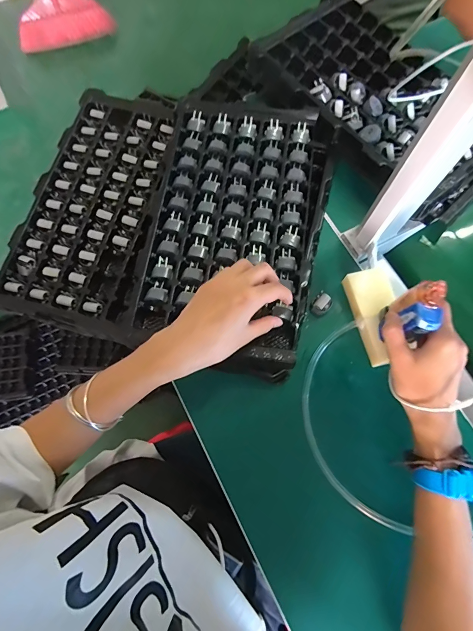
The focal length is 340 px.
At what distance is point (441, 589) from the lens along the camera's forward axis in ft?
0.975

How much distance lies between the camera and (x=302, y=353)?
17.08 inches

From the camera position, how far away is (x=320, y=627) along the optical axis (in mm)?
354

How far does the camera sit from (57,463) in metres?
0.348

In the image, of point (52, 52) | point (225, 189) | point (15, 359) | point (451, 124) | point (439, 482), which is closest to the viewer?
point (451, 124)

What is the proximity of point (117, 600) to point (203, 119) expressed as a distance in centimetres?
54.4

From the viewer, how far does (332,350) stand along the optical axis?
43.5 centimetres

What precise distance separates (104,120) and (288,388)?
47.7 cm

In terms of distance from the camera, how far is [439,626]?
0.949 feet

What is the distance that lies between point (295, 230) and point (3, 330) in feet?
3.804

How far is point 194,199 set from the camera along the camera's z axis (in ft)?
1.462

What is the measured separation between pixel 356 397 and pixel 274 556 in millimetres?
204

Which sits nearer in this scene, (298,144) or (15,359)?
(298,144)

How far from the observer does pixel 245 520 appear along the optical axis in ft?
1.337

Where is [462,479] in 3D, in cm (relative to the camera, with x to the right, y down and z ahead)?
(20.5, 14.9, 31.1)

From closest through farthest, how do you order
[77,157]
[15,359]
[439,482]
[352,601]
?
[439,482] < [352,601] < [77,157] < [15,359]

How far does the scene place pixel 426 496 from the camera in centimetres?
32.9

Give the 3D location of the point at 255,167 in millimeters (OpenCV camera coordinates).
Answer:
(25, -199, 460)

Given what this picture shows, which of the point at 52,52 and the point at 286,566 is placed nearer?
the point at 286,566

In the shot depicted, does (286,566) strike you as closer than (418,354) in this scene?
No

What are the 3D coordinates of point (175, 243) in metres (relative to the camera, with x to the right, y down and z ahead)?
(-0.077, -0.091, 0.434)

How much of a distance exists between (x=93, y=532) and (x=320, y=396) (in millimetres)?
276

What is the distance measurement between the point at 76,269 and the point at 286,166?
1.018ft
